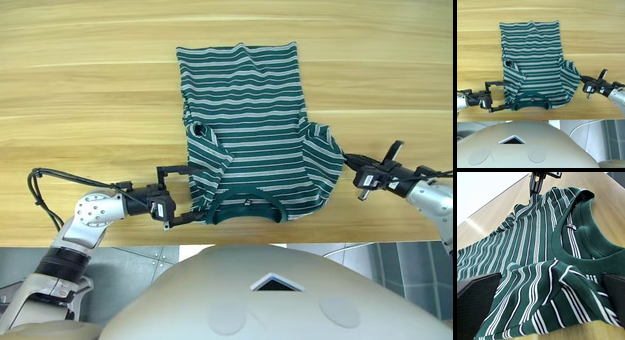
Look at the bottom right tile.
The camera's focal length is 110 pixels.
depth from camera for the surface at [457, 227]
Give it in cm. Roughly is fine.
About 81 cm from the camera.
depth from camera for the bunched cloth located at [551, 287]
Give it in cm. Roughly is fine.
About 10 cm from the camera.
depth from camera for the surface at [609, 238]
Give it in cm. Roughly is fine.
About 12 cm from the camera.
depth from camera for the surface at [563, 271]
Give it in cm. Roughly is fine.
About 10 cm from the camera.
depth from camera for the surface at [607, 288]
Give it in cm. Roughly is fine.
About 8 cm from the camera.
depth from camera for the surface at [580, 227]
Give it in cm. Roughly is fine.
About 15 cm from the camera.
